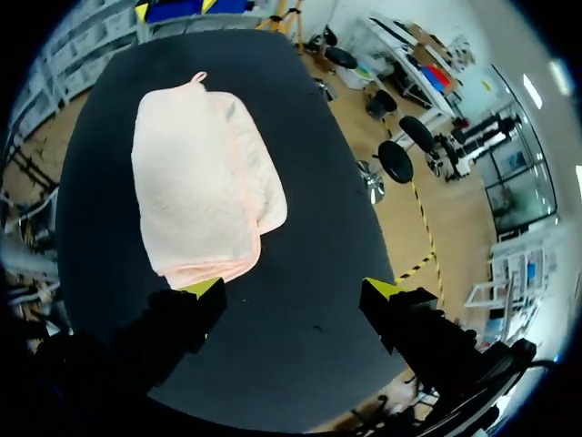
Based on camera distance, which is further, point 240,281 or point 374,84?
point 374,84

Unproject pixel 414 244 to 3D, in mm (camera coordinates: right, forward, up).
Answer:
(979, 1354, -232)

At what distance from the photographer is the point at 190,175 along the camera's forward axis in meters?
0.258

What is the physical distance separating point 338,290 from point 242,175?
0.833 feet

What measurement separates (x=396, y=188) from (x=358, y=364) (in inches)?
57.90

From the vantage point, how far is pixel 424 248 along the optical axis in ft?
4.560

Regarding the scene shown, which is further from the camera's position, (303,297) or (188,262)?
(303,297)

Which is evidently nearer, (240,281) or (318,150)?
(240,281)

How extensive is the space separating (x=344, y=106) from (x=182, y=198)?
5.453ft

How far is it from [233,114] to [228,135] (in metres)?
0.057

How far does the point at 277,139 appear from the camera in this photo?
348mm

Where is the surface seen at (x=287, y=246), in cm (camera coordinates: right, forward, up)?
(-1.2, 30.2, -4.7)

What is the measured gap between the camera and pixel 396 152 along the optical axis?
1.044m

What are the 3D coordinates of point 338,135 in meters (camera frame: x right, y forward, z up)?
(0.098, 0.401, 0.184)

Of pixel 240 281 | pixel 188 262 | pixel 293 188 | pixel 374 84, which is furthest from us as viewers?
pixel 374 84

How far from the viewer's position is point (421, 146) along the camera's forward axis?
969 mm

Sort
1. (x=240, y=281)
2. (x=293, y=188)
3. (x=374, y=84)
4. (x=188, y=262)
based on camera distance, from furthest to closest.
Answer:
(x=374, y=84)
(x=293, y=188)
(x=240, y=281)
(x=188, y=262)

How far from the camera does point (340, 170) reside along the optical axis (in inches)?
14.74

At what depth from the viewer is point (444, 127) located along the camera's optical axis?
2.073m

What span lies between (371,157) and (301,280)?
4.516ft

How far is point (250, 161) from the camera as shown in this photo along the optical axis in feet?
1.033

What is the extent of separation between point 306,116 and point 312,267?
0.317 metres

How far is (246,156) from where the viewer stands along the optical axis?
31.5cm
